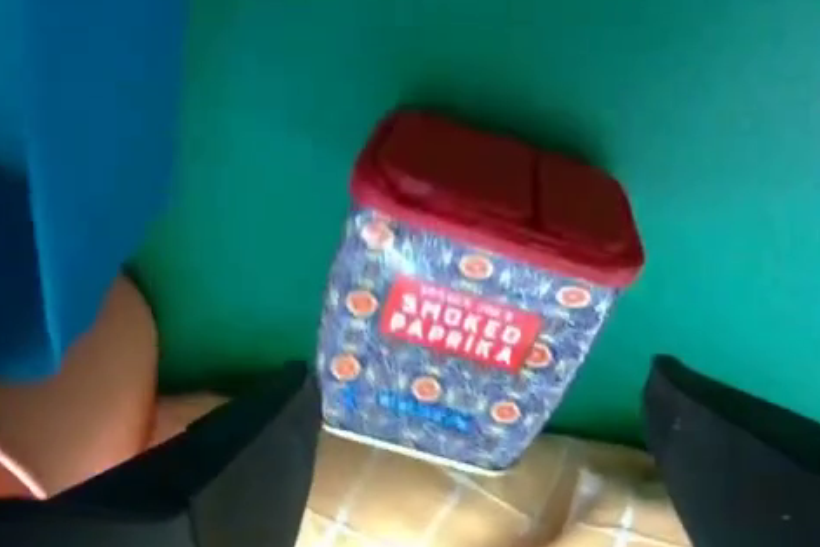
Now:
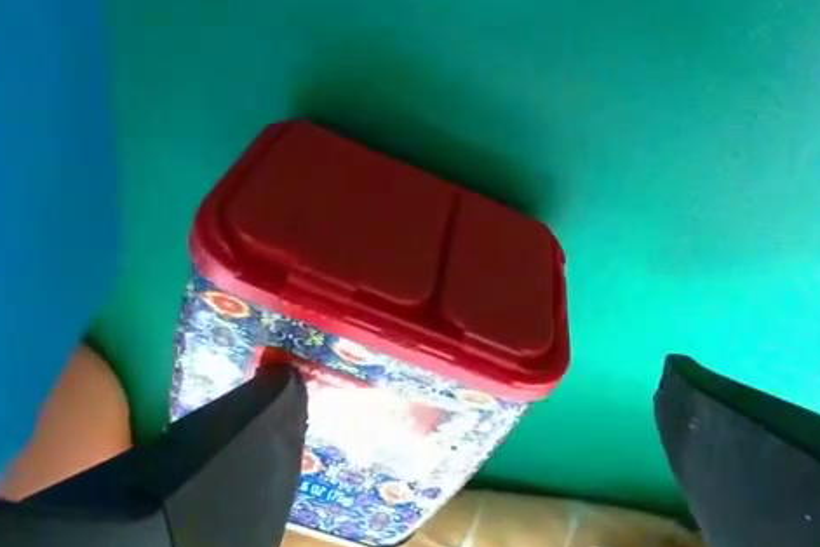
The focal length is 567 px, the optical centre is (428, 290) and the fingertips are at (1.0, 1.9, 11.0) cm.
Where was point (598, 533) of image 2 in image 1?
[585, 463]
